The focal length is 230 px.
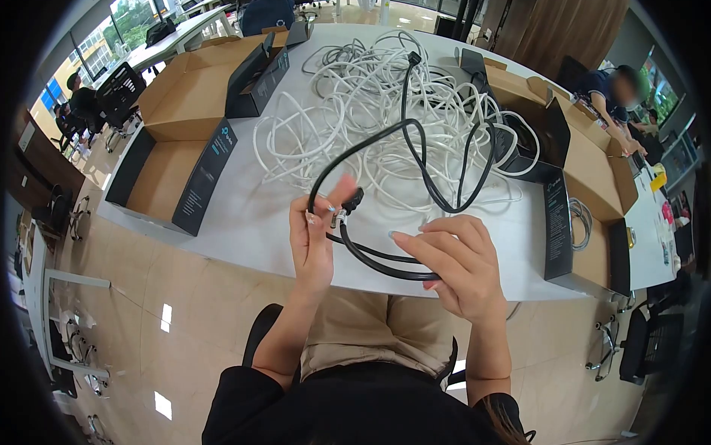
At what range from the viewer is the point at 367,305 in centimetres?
51.2

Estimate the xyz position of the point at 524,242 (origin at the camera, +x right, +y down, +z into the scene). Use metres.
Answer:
(0.333, 0.040, 0.365)

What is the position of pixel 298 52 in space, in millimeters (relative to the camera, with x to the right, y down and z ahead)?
(-195, -567, 602)

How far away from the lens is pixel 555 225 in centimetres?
33.8

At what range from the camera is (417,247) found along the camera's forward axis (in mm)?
166

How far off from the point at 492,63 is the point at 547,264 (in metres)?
0.729

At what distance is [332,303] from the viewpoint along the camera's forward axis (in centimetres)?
52.1

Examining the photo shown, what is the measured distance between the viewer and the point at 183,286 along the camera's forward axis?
1099 mm

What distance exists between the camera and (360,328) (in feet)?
1.544

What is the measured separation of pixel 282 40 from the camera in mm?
459

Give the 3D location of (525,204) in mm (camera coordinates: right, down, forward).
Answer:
(361, -38, 394)

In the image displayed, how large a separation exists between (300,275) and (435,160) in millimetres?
330

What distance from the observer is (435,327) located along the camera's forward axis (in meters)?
0.492

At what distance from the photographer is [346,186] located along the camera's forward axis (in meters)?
0.390
